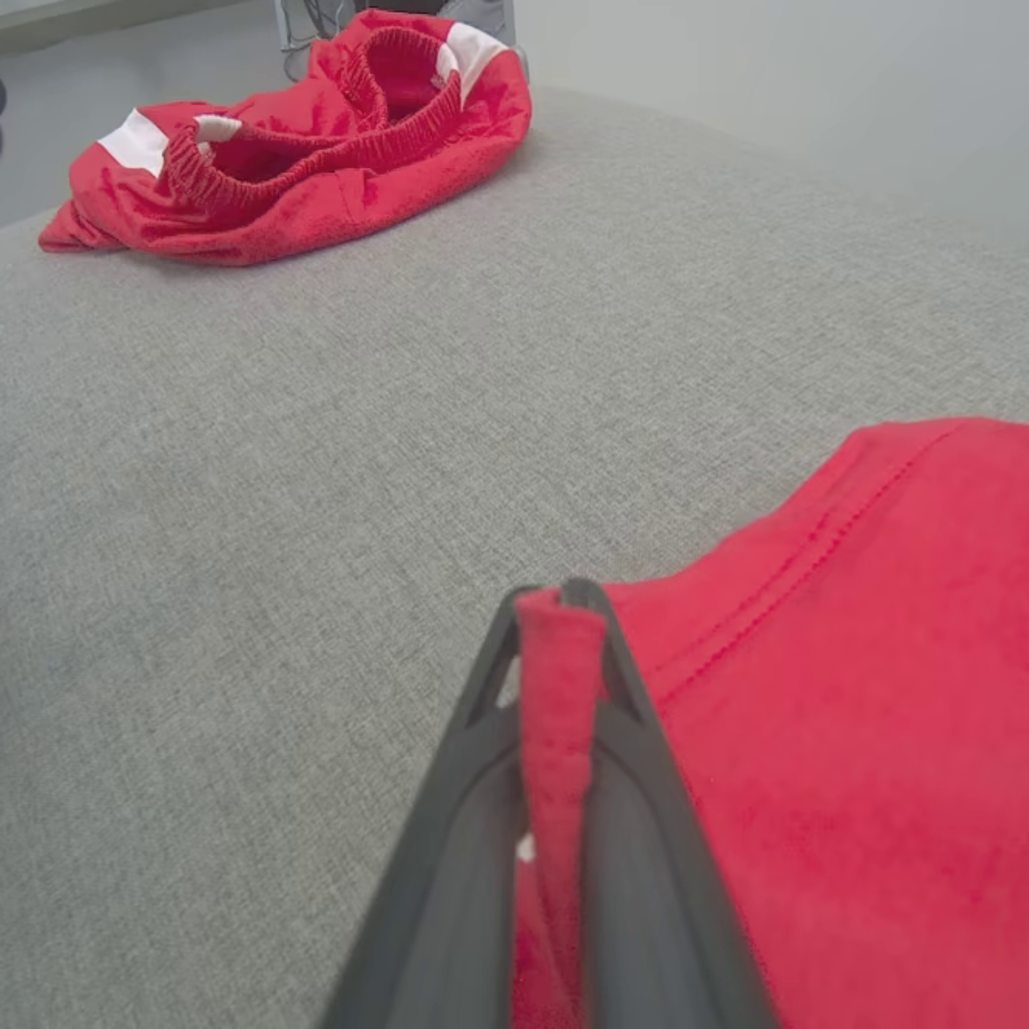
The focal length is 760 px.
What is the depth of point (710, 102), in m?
0.808
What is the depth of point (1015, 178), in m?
0.596
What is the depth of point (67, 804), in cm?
16.9
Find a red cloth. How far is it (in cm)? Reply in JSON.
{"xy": [267, 178], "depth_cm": 32.8}
